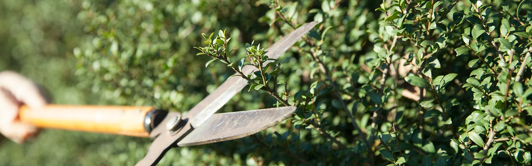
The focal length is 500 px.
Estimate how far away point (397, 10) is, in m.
0.524
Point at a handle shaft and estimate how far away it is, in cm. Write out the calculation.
Position in the image: (90, 118)
Opposite edges: (19, 114), (145, 122)
Size in the image = √((145 − 19)² + (122 − 114)²) = 126 px
Real size ≈ 17.0 cm
Distance = focal length × real size / size in the image = 500 × 17.0 / 126 = 67.5 cm
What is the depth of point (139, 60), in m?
0.795
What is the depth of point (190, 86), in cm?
85.6
